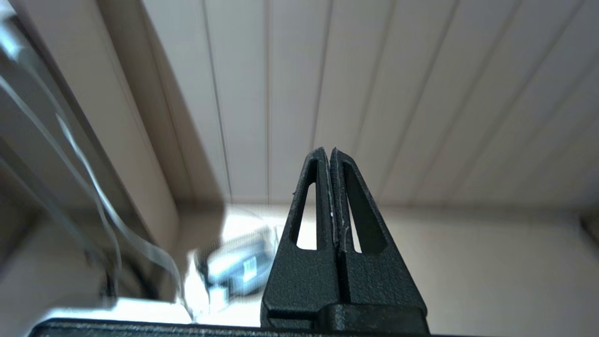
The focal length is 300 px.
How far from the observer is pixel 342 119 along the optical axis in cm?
72.1

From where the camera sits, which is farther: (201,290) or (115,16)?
(201,290)

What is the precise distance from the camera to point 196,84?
686mm

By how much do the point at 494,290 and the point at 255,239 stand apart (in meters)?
0.661

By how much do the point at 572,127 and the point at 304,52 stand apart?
0.617 m

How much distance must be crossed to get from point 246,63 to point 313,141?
260mm

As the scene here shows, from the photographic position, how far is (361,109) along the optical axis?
2.278 ft

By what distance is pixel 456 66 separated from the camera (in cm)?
59.1

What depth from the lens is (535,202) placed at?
863 millimetres

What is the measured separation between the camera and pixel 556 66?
569 mm

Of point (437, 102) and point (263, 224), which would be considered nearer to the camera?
point (437, 102)

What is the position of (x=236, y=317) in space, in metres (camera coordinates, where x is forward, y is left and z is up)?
(0.762, 0.160, -0.379)

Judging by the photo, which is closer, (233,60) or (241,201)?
(233,60)

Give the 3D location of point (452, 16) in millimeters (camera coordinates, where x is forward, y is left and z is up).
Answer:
(525, -267, 264)

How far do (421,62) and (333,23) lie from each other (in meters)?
0.191

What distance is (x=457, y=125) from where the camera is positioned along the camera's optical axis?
693mm

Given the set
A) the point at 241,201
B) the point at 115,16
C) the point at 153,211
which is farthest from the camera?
the point at 241,201

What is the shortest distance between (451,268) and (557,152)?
387mm

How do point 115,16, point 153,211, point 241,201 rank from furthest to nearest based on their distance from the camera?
point 241,201, point 153,211, point 115,16

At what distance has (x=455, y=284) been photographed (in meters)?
0.782

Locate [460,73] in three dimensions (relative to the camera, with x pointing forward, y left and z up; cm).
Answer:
(60.2, -32.2, 18.8)

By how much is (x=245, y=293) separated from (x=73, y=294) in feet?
1.500

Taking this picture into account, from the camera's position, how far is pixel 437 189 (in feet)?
2.853
